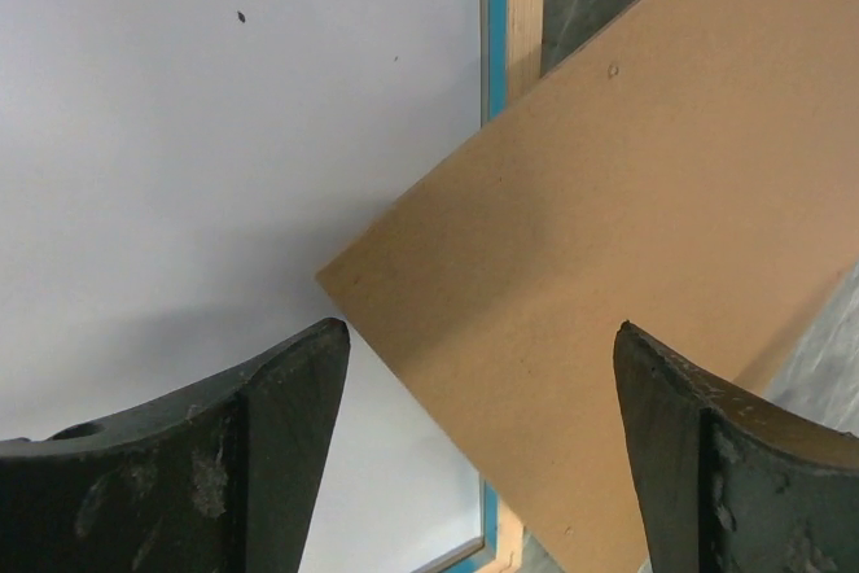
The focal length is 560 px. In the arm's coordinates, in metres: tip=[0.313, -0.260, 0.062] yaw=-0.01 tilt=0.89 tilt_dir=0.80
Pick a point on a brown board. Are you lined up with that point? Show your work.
Brown board: pixel (669, 197)
Spot straight below the gripper: (417, 300)
Offset right in the picture ≈ 0.119 m
Offset up in the picture ≈ 0.020 m
Picture right, in the arm's axes = (cos(yaw), sin(yaw)) = (cos(-0.01), sin(-0.01)) = (1.000, -0.010)
Picture up, in the arm's axes = (-sin(yaw), cos(yaw)) = (0.010, 1.000)
Move = offset right × picture right + offset up × picture up = 0.119 × (1.000, -0.010) + 0.020 × (0.010, 1.000) = (0.119, 0.019) m
Goal = tip + move = (0.313, -0.260) + (0.119, 0.019) = (0.432, -0.241) m
Length of the move = √(0.119² + 0.019²) = 0.121 m
Lined up (within 0.02 m)? 0.121 ≥ 0.02, so no
